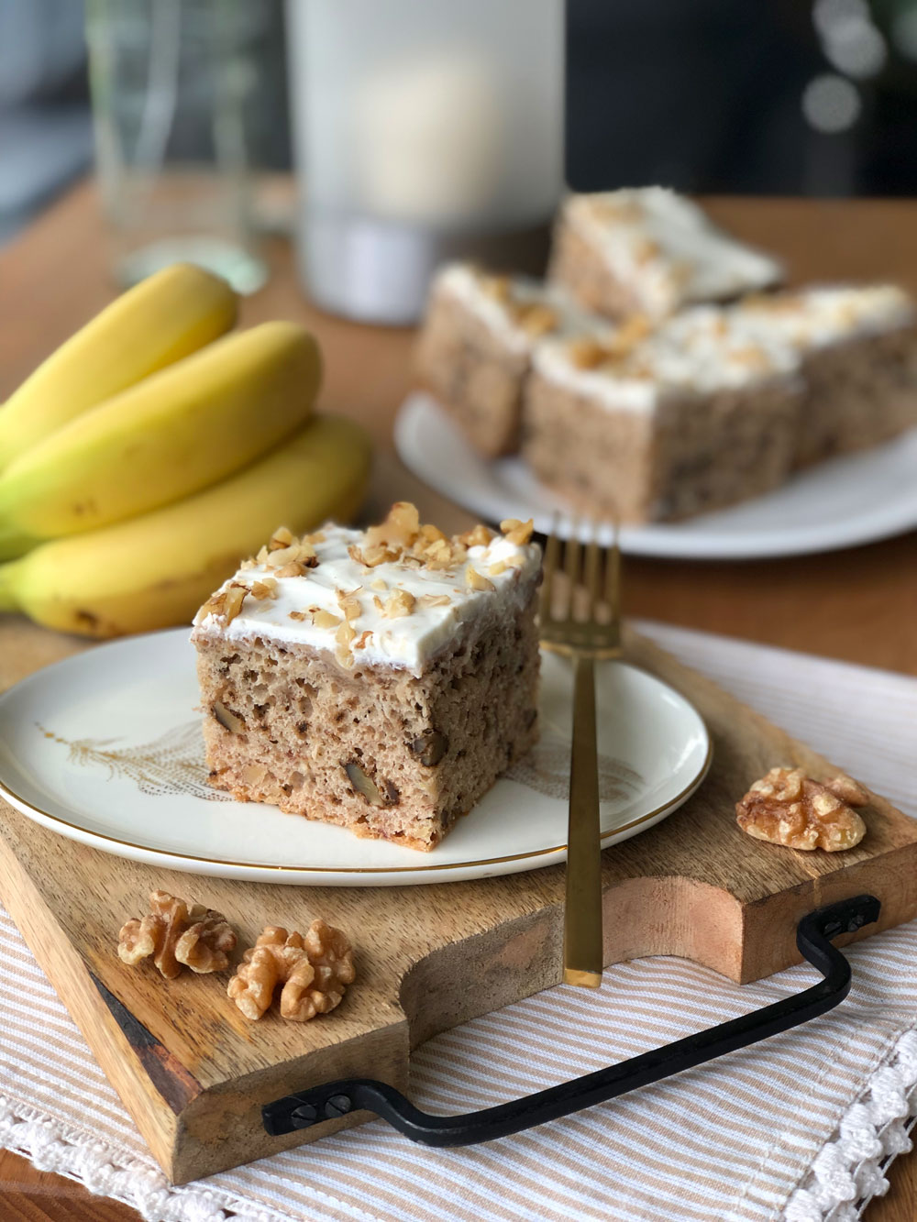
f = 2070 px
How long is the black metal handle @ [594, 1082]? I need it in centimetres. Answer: ~13.7 cm
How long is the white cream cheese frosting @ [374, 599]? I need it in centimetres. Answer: ~8.8 cm
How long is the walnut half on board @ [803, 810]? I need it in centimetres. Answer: ~3.3 cm
